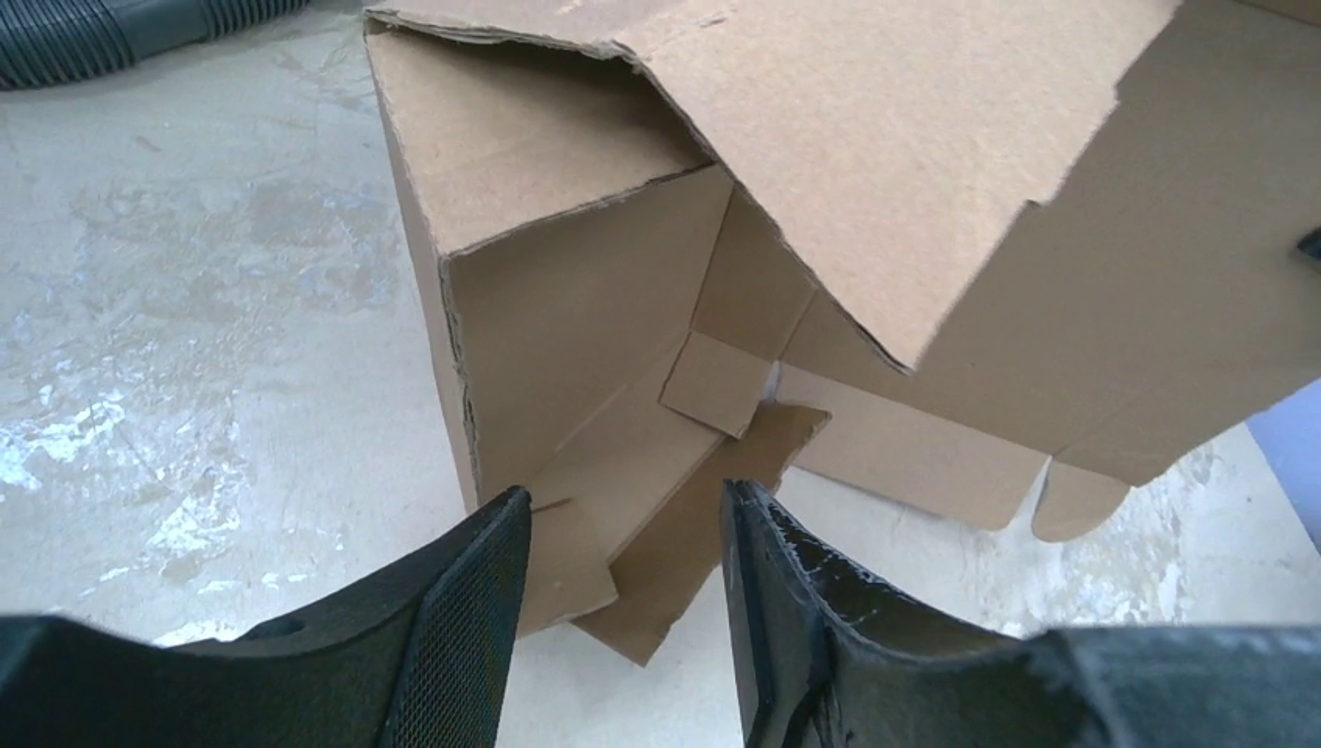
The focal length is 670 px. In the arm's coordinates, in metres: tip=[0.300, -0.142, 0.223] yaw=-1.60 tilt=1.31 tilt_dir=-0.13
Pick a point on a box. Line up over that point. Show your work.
Box: pixel (868, 240)
Going straight down, the gripper lands at: (498, 604)
Gap right in the image ≈ 0.012 m
Gap up in the image ≈ 0.020 m
Image right, in the arm's axes = (cos(yaw), sin(yaw)) = (cos(-1.60), sin(-1.60)) = (-0.029, -1.000)
Image up, in the arm's axes = (-sin(yaw), cos(yaw)) = (1.000, -0.029)
Move = gap right × image right + gap up × image up = 0.012 × (-0.029, -1.000) + 0.020 × (1.000, -0.029) = (0.020, -0.013) m
Target = tip + move = (0.300, -0.142) + (0.020, -0.013) = (0.320, -0.155) m
Length of the move = √(0.020² + (-0.013)²) = 0.024 m
Lined up to begin with (within 0.02 m)? 0.024 ≥ 0.02, so no
